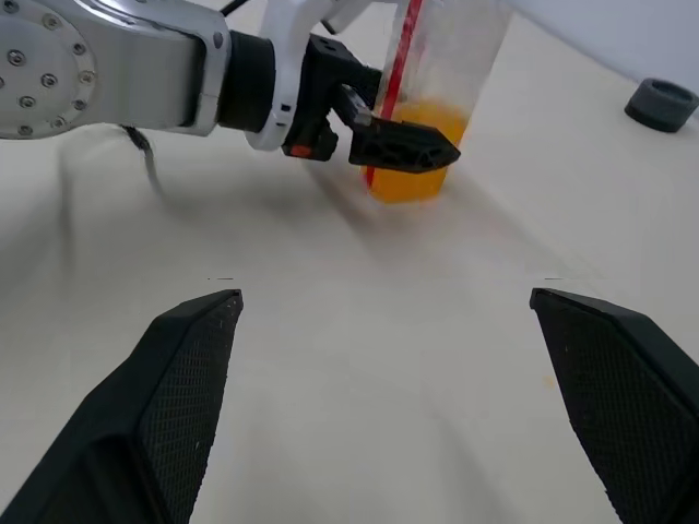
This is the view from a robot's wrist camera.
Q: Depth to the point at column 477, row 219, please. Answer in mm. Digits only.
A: 321
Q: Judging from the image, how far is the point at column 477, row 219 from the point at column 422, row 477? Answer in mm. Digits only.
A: 197
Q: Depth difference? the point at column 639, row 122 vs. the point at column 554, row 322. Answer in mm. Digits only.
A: 430
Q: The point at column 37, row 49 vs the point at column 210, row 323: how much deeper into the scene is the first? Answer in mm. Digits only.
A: 85
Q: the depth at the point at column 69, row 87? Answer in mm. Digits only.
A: 181
